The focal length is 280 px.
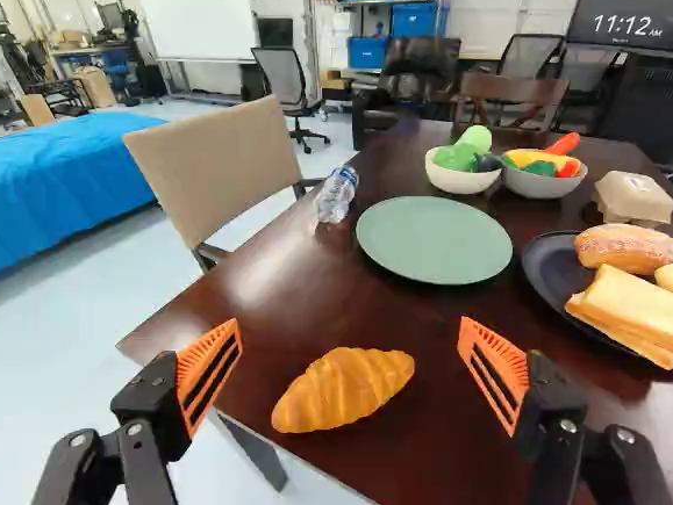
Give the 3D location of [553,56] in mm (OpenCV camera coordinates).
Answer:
(1954, -1769, 2413)

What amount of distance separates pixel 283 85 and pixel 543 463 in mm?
2765

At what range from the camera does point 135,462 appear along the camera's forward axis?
0.310 feet

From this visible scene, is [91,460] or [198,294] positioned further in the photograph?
[198,294]

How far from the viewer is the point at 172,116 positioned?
402.9cm

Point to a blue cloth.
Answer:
(59, 177)

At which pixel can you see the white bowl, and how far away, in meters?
[460,181], 0.574 meters

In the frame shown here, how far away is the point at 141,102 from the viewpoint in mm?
4881

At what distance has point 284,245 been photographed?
480mm

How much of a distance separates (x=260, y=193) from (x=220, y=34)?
3862 mm

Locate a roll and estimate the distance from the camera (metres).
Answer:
(629, 249), 0.365 metres

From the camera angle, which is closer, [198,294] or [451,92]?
[198,294]

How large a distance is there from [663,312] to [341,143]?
3158mm

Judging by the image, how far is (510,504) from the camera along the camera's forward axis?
0.20 meters

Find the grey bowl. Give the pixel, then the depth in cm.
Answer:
(549, 186), 53.6 cm

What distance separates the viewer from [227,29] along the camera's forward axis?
3.48m

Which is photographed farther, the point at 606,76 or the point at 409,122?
the point at 606,76

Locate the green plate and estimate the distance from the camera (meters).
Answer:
(434, 238), 0.479 meters

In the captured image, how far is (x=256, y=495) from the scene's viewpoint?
0.76 m

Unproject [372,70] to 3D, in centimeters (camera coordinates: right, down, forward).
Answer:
(39.6, -198.7, 305.7)

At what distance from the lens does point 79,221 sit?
1.51 meters

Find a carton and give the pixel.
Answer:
[631,197]

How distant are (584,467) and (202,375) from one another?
164 mm
